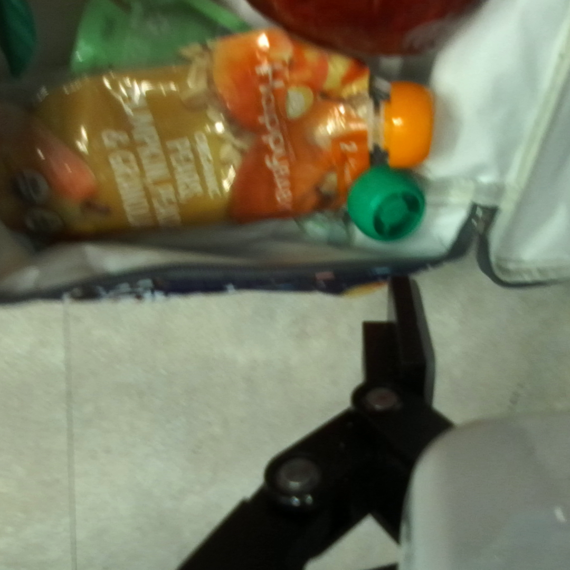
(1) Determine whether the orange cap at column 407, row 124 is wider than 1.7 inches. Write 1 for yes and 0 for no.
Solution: 0
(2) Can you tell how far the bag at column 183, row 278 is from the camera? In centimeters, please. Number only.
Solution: 19.0
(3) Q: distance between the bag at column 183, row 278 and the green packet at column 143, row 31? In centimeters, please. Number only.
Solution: 8.6
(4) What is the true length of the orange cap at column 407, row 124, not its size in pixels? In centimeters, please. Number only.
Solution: 3.3
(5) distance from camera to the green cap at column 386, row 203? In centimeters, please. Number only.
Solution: 23.5
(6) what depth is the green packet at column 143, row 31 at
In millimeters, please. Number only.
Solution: 195
